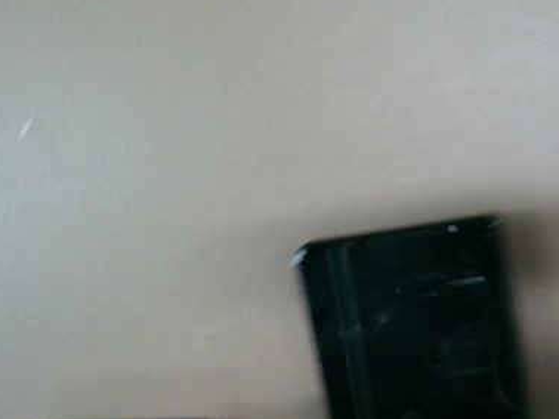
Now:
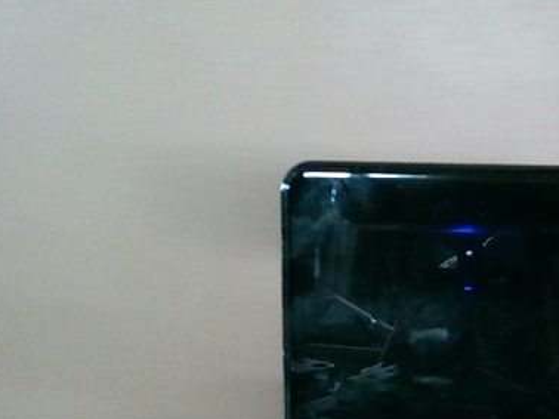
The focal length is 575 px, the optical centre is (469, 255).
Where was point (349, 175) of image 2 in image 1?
moved
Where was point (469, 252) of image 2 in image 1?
moved
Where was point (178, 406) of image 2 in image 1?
out of view
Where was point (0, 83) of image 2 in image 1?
out of view
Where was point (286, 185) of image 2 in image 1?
moved
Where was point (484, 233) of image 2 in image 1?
moved
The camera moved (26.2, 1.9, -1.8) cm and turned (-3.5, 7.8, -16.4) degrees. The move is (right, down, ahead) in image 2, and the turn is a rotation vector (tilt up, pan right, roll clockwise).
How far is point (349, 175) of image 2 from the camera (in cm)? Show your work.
Match in image 1: it moved, so can't triangulate
Depth ~ 12.6 cm
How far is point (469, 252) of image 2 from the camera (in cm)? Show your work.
Match in image 1: it moved, so can't triangulate
Depth ~ 12.7 cm
